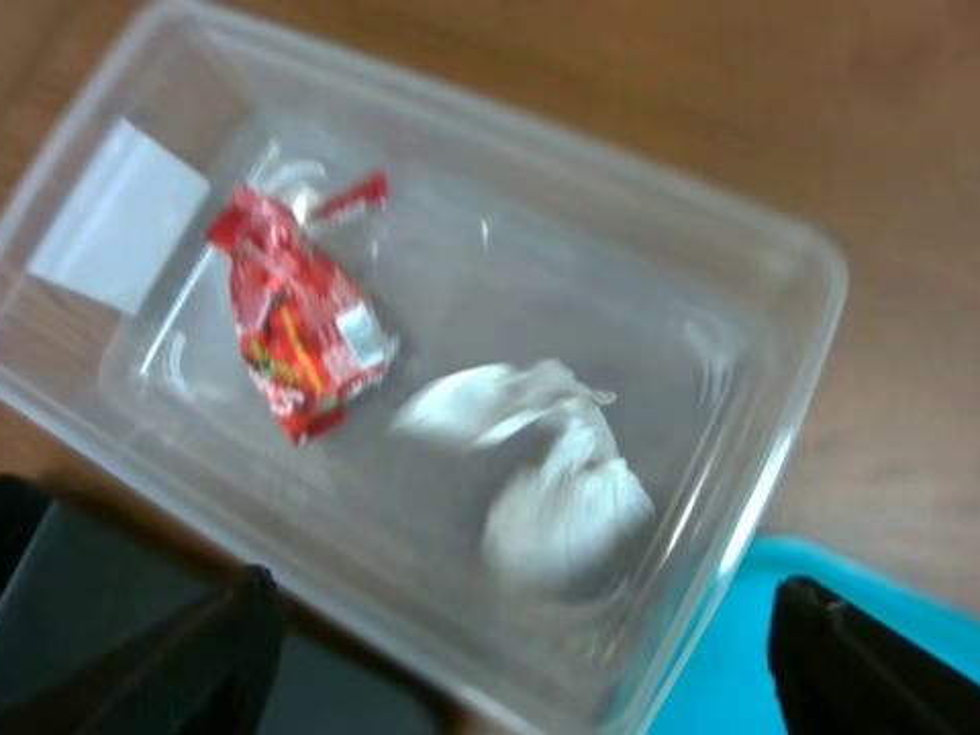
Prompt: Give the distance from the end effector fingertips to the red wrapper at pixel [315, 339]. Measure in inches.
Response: 10.1 inches.

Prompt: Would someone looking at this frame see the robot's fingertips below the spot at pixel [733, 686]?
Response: No.

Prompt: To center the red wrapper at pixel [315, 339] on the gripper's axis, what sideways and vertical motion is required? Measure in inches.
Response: Left 4.1 inches, then down 2.3 inches.

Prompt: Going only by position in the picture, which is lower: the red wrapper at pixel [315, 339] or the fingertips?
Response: The fingertips.

